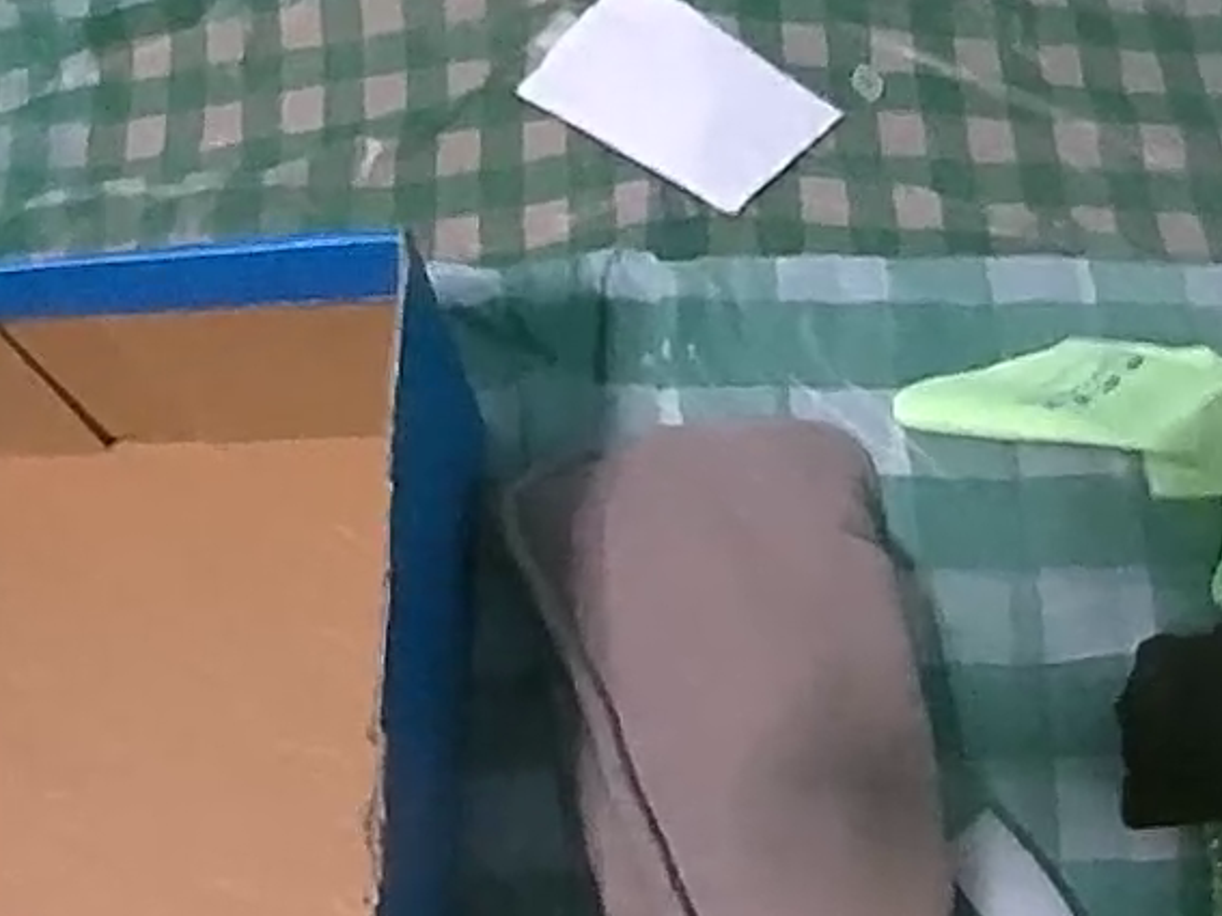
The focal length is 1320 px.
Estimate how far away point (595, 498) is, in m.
0.357
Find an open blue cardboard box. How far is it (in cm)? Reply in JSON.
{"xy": [48, 822], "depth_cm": 36.5}
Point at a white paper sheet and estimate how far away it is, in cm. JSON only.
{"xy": [684, 93], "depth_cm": 78.7}
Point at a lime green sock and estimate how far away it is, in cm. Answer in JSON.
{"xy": [1212, 455], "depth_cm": 35.3}
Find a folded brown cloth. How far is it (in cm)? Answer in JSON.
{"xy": [759, 736], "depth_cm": 32.4}
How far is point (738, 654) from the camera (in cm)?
33.3
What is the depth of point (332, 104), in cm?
82.9
